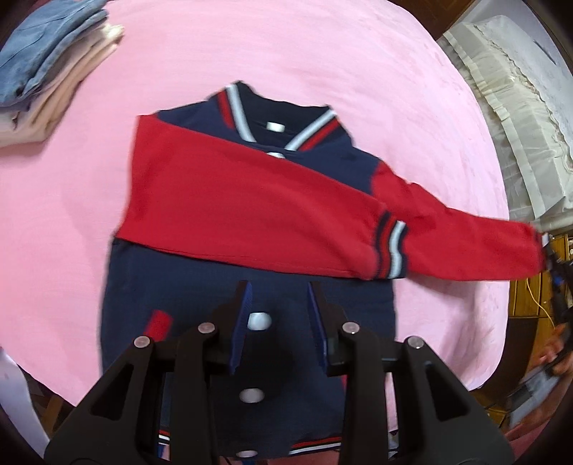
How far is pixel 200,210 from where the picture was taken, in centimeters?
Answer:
16.5 centimeters
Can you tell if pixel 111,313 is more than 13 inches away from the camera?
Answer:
No
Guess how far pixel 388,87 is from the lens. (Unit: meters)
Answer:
0.303 meters
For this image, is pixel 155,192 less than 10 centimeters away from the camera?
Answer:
No
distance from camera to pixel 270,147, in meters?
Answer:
0.206 meters
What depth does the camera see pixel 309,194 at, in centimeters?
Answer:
19.7 centimeters
